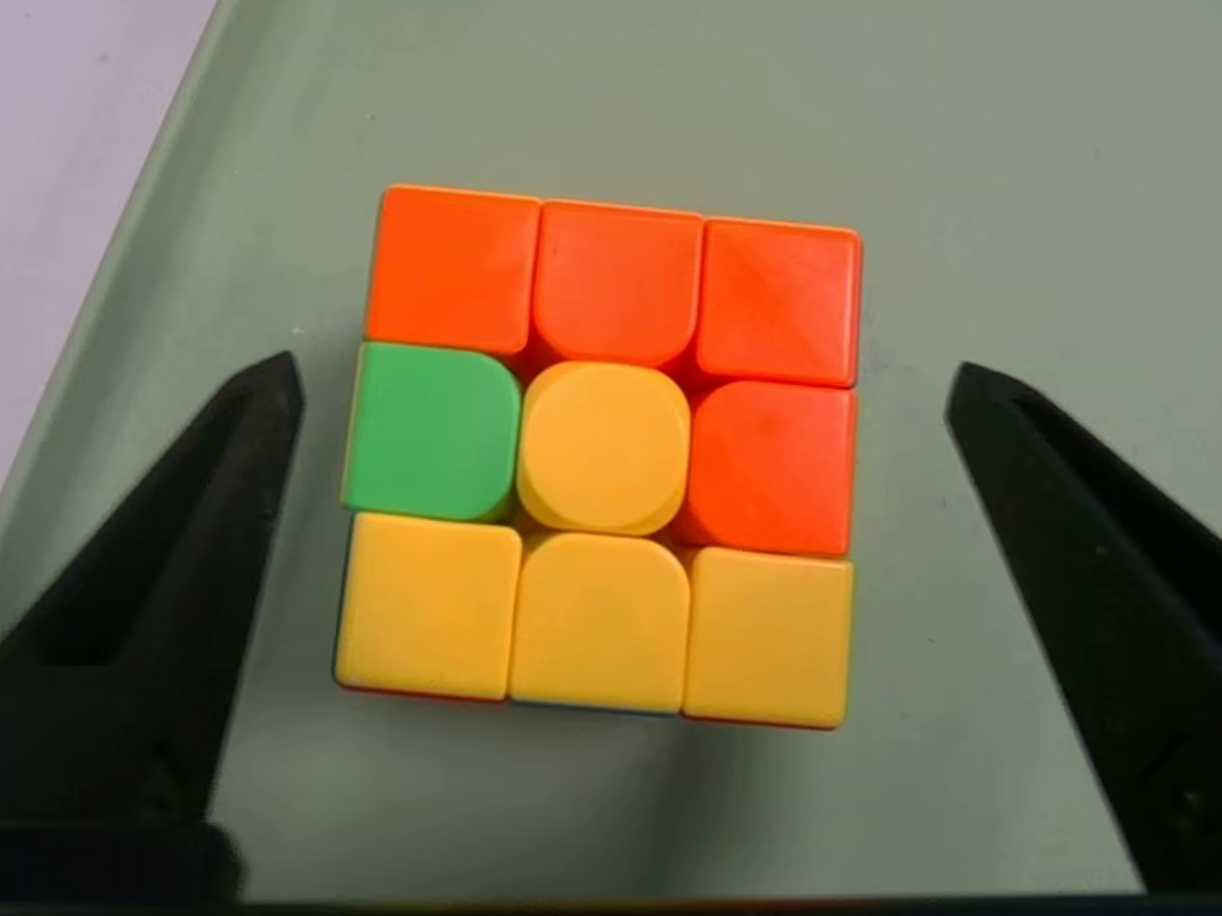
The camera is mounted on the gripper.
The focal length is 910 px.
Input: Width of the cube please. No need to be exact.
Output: 2 cm.
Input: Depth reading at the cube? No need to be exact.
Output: 10 cm.
